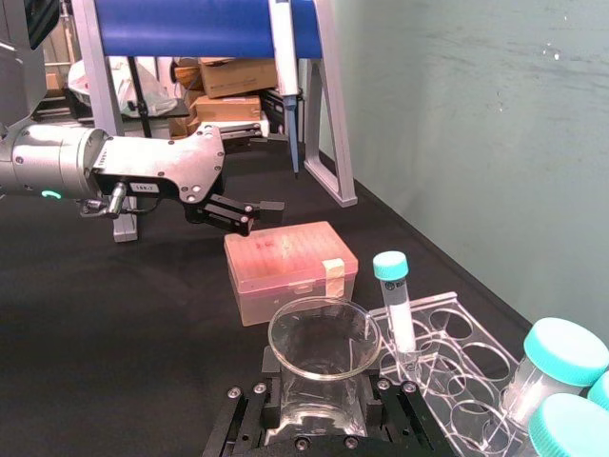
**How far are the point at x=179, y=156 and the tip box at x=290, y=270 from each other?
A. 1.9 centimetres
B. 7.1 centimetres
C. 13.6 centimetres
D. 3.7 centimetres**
C.

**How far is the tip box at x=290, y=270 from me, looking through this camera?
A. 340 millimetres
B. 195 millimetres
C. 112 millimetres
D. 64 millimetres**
A.

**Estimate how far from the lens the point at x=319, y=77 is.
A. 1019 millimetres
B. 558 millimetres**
B.

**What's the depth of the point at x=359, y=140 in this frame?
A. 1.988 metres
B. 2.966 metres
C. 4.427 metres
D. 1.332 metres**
D.

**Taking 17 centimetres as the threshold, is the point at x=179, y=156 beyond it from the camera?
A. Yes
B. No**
A.

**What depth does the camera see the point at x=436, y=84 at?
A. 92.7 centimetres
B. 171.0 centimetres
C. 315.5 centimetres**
A.

